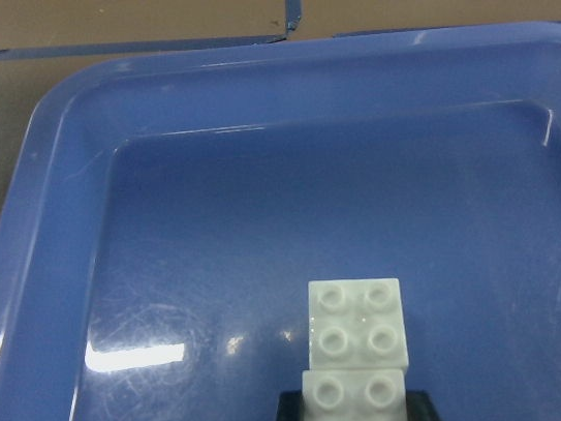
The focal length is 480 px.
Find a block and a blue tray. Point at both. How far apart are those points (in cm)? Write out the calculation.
Block: pixel (355, 314), depth: about 15.9 cm
Blue tray: pixel (464, 162), depth: about 22.3 cm
Offset across the image: about 8.3 cm
Depth offset = 22.3 - 15.9 = 6.4 cm
Straight-line distance = sqrt(offset across the image^2 + depth offset^2) = sqrt(8.3^2 + 6.4^2) = 10.5 cm
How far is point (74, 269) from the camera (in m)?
0.19
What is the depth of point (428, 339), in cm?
17.7
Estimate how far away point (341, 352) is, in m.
0.15
